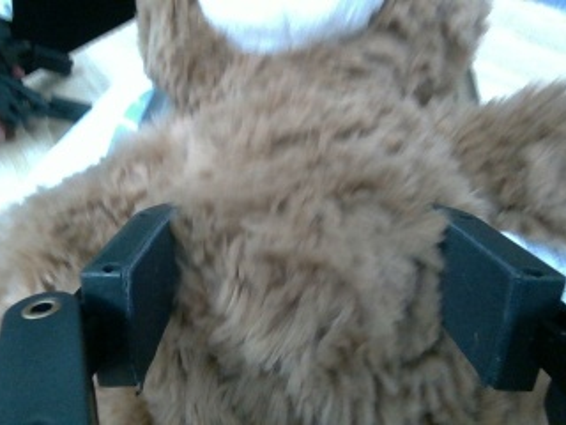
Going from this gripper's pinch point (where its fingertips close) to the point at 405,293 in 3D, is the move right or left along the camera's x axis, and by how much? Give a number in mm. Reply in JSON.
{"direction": "right", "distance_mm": 25}

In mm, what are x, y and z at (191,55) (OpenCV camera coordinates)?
(-32, -55, 132)

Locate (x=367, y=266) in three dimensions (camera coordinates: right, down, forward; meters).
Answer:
(0.019, 0.012, 0.087)

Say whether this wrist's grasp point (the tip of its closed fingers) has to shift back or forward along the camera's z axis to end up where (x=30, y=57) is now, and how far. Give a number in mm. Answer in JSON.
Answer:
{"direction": "forward", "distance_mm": 295}

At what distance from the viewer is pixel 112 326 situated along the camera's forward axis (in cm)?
6.7

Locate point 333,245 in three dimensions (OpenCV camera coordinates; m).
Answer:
(0.011, 0.007, 0.088)

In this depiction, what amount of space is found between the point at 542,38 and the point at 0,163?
55.8 centimetres

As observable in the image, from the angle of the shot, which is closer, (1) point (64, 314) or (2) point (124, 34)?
(1) point (64, 314)

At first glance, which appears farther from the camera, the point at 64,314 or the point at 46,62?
the point at 46,62

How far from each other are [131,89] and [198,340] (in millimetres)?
393

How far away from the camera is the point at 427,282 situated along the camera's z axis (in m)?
0.089

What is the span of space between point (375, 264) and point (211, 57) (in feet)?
0.301

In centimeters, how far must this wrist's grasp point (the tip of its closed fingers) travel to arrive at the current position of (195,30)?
7.7

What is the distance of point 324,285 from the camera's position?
0.283 ft

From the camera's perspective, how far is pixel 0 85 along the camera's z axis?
1.067 feet

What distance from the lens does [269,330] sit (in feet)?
0.283

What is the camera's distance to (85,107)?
0.379 m

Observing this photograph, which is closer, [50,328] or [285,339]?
[50,328]

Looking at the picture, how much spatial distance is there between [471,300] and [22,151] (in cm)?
43.7

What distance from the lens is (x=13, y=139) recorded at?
391mm

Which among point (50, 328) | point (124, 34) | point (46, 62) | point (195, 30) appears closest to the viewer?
point (50, 328)

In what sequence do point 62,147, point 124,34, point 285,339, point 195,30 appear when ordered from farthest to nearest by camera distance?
point 124,34 → point 62,147 → point 195,30 → point 285,339

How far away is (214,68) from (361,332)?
3.78 inches

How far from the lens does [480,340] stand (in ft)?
0.250

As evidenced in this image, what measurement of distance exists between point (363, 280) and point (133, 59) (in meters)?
0.457

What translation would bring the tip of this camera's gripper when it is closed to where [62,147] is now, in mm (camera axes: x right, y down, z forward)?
(-219, -70, 253)

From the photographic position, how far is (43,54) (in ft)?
1.359
